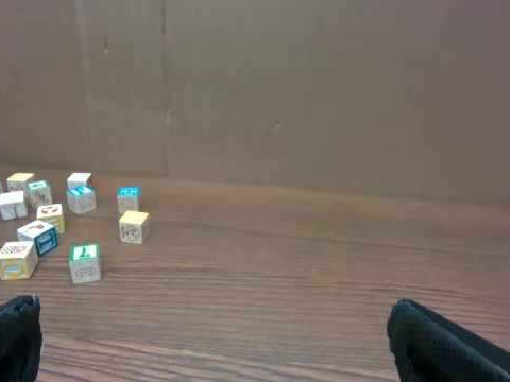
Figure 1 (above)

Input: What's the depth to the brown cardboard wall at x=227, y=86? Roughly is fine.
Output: 22 inches.
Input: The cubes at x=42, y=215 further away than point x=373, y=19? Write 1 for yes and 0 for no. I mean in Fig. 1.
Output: 0
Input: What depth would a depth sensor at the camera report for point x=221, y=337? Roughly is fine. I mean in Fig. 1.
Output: 13 inches.
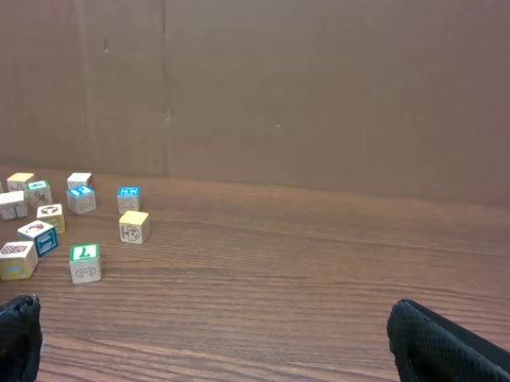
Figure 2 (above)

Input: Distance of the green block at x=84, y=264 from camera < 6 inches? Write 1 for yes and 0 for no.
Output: 0
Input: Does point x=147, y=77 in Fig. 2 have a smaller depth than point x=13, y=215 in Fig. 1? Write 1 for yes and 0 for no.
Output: 0
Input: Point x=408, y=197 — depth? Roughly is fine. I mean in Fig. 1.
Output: 25 inches.
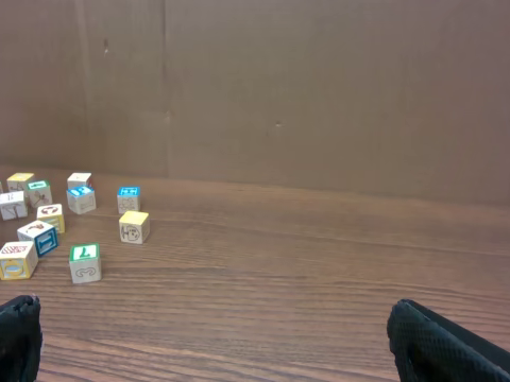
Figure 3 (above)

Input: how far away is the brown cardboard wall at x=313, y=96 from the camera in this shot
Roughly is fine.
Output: 22 inches.
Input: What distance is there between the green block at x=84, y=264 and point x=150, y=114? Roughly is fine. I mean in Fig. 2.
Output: 13 inches.
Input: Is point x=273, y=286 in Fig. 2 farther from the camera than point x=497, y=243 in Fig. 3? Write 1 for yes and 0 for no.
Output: 0
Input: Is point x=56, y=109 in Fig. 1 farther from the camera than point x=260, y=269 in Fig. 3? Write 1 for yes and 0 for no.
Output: 1
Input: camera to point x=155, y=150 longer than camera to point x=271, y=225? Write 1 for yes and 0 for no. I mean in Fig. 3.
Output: 1
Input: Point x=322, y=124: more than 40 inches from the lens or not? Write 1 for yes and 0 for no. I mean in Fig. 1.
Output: 0
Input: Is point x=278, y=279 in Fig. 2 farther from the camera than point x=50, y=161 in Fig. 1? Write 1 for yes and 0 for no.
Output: 0
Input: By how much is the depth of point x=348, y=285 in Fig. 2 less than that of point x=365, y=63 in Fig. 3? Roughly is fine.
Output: 6 inches.
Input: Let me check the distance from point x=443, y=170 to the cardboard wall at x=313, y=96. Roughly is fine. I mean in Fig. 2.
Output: 10 inches.
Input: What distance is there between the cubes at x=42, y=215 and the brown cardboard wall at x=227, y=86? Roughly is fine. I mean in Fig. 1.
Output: 13 inches.
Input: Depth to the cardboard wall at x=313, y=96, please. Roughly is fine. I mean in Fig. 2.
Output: 22 inches.
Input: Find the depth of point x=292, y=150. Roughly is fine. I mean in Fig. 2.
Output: 24 inches.
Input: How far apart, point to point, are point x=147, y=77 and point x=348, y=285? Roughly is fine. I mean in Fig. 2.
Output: 18 inches.
